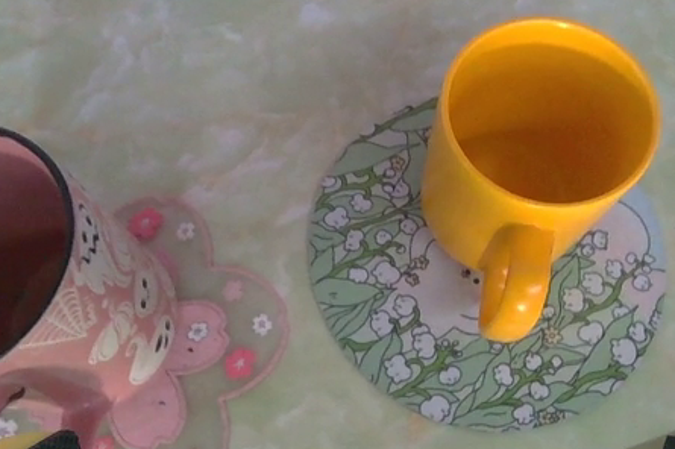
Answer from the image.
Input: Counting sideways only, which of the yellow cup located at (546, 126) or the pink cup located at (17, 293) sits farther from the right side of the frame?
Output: the pink cup
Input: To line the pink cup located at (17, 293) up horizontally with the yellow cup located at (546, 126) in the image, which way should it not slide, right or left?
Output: left
